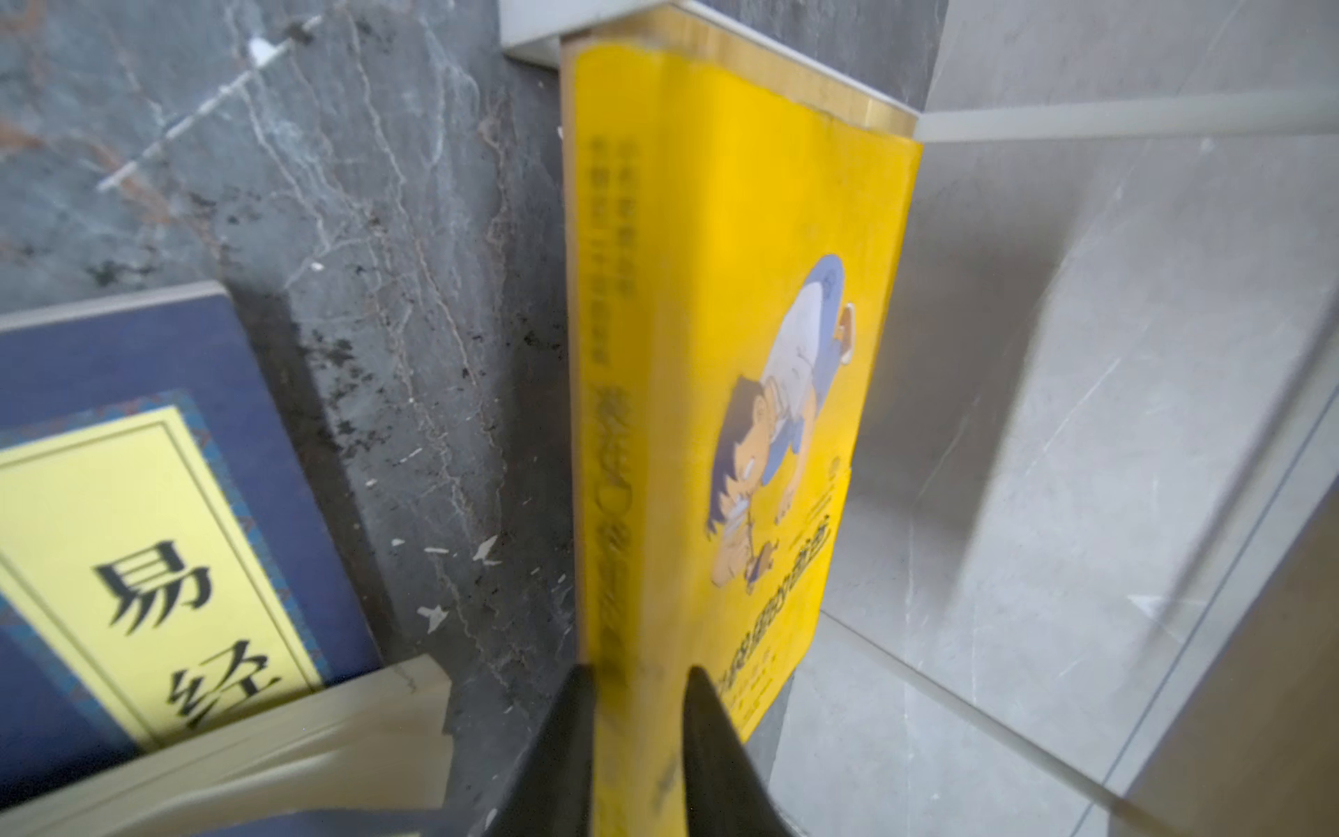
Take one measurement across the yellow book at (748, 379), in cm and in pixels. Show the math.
True size ≈ 22.2 cm
Edge pixels: (739, 40), (758, 719)
Apparent size = √((758 - 739)² + (719 - 40)²) = 679 px
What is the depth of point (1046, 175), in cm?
29.7
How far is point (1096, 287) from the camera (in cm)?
29.4
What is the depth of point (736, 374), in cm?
10.2
